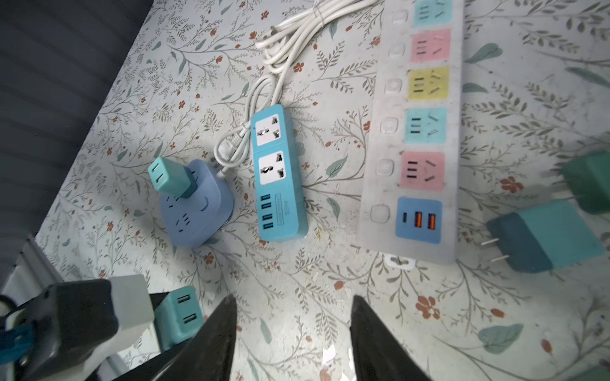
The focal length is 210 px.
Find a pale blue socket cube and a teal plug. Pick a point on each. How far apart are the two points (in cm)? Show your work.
Pale blue socket cube: at (426, 121), depth ≈ 20.2 cm
Teal plug: at (172, 179), depth ≈ 26.1 cm
Gap across the image ≈ 27.8 cm
Depth gap = 26.1 - 20.2 = 5.9 cm
Straight-line distance = √(gap across the image² + depth gap²) = √(27.8² + 5.9²) = 28.4 cm
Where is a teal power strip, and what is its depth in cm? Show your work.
Location: (280, 201)
Edges: (265, 108), (285, 239)
Span in the image = √((285 - 265)² + (239 - 108)²) = 133 px
Real span ≈ 15.9 cm
Depth = focal length × real span / span in the image = 210 × 15.9 / 133 = 25.1 cm
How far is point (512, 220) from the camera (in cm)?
16.4
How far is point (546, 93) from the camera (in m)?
0.196
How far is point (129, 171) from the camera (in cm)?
41.5
